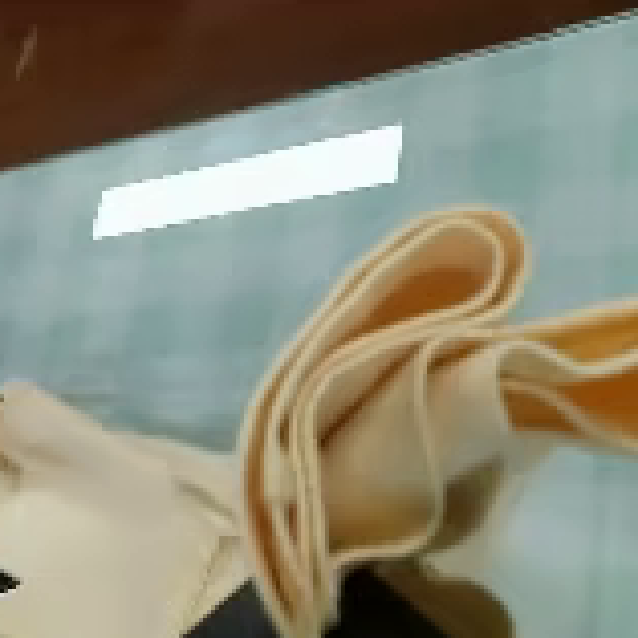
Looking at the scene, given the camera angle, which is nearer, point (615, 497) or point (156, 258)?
point (615, 497)

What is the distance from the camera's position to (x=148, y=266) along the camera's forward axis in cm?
62.1

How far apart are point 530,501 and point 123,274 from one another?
329 millimetres

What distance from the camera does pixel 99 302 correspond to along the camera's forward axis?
24.89 inches

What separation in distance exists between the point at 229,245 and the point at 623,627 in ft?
1.06

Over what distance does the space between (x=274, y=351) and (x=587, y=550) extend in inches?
8.37

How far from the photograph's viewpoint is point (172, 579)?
46.6 centimetres

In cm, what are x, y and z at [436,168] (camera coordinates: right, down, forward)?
(6.5, -8.2, 52.0)

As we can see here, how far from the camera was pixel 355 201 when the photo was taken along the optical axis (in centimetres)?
54.3

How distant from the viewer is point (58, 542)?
51.2 cm

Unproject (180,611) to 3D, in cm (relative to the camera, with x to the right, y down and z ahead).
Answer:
(-6.9, 14.7, 45.7)

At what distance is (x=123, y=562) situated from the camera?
48.6cm

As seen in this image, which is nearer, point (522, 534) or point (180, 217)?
point (522, 534)

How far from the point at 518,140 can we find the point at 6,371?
38.9 cm

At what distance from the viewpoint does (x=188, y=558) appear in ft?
1.53

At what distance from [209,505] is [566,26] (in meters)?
0.32

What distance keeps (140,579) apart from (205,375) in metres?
0.13

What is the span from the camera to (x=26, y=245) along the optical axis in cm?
70.2

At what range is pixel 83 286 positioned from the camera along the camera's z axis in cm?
64.8

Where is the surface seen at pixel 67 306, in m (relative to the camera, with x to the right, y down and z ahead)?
(-0.176, -0.008, 0.650)

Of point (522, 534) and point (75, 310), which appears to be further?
point (75, 310)
